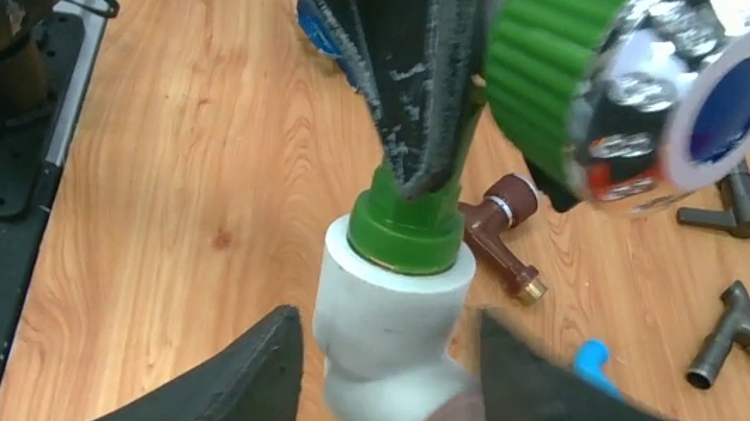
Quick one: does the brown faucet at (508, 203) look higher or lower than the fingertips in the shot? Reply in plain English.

The brown faucet at (508, 203) is higher in the shot.

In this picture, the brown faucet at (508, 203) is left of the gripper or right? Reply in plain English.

The brown faucet at (508, 203) is positioned to the gripper's right.

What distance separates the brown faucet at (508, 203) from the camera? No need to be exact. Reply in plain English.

The distance from the camera to the brown faucet at (508, 203) comes out to 46cm.

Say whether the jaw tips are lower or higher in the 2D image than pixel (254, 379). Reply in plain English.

The jaw tips are higher in the 2D image.

